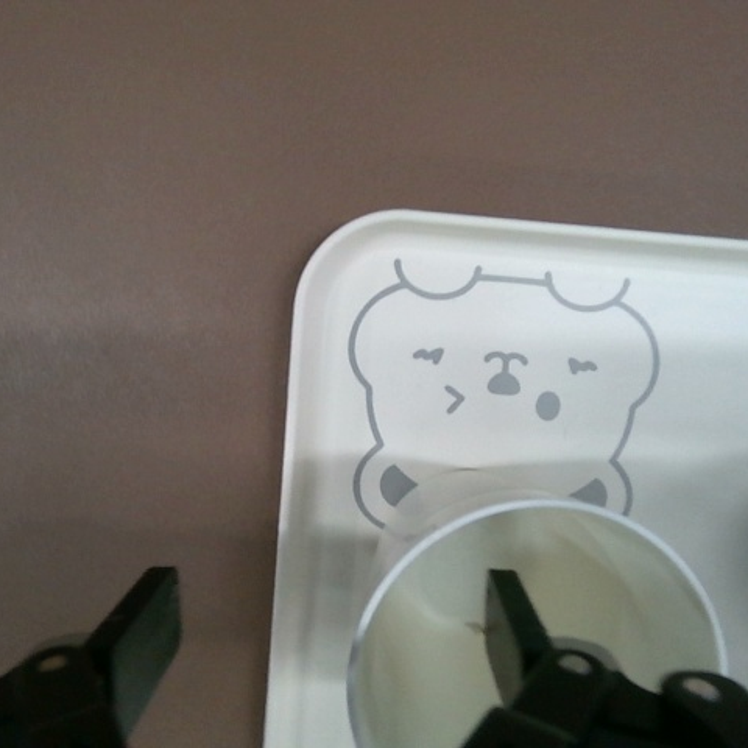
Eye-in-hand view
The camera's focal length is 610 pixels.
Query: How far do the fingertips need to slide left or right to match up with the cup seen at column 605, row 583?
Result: 75mm to the right
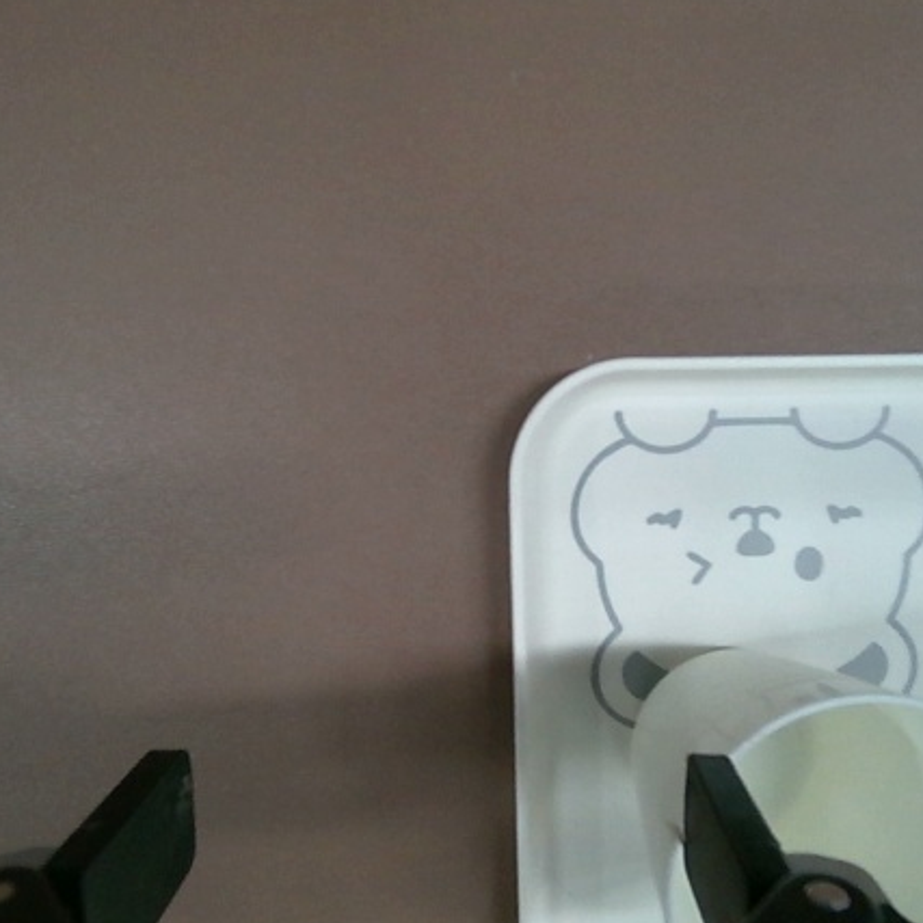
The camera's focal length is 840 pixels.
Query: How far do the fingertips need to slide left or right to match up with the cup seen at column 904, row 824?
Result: 112mm to the right
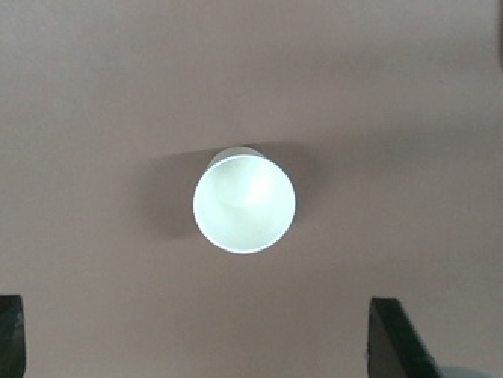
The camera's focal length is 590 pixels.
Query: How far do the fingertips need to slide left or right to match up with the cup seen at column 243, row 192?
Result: 19mm to the right
